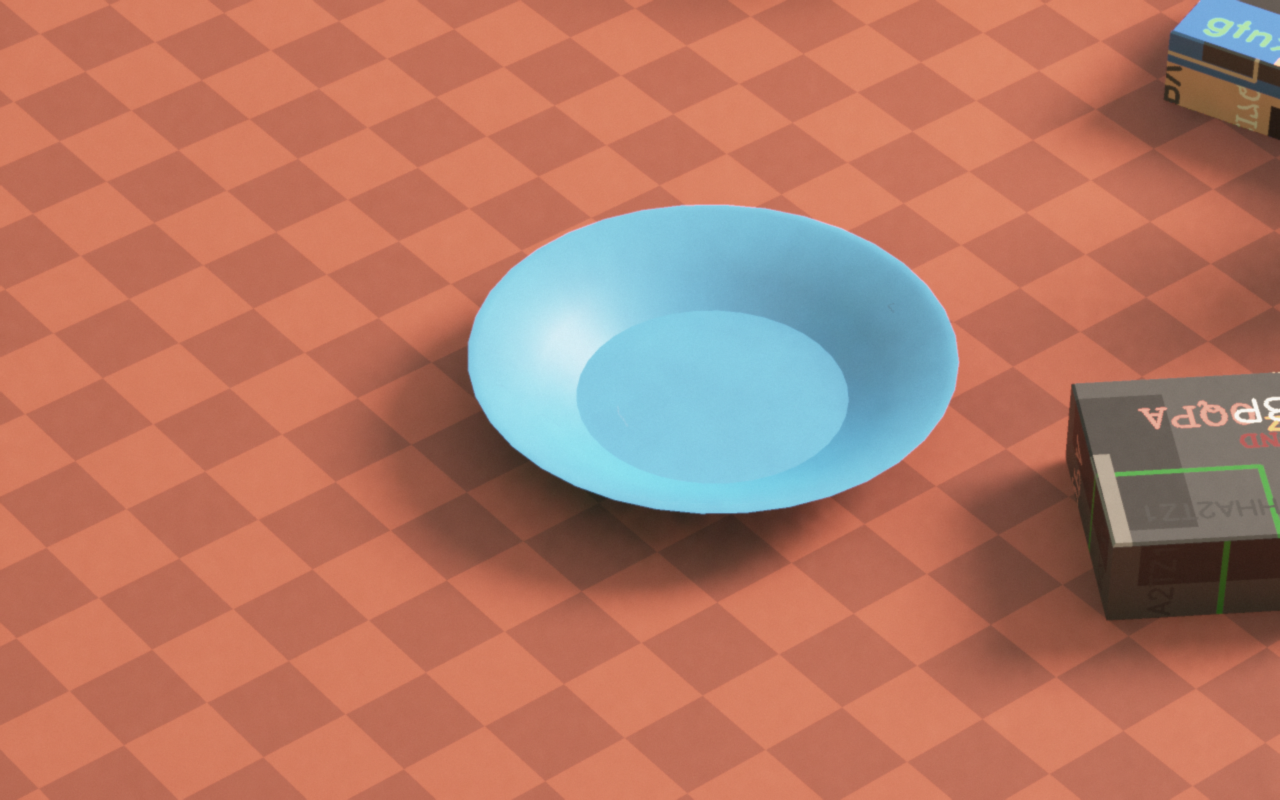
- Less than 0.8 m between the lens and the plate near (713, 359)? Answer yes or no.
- no
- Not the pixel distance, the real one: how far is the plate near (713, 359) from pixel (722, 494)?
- ~0.07 m
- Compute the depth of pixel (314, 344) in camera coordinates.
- ~1.39 m
